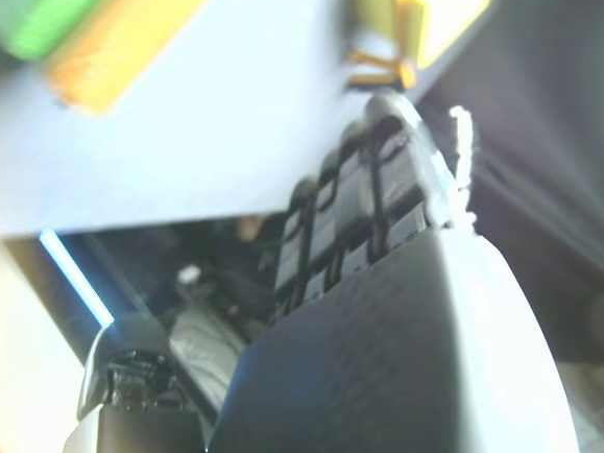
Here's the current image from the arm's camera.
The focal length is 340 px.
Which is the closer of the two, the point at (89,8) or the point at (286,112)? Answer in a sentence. The nearer to the camera, of the point at (89,8) and the point at (286,112), is the point at (89,8).
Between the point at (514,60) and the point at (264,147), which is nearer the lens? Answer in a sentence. In the depth comparison of the point at (264,147) and the point at (514,60), the closer one is the point at (264,147).
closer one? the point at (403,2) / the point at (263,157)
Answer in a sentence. Comparing the point at (403,2) and the point at (263,157), the smaller distance from the camera belongs to the point at (403,2).
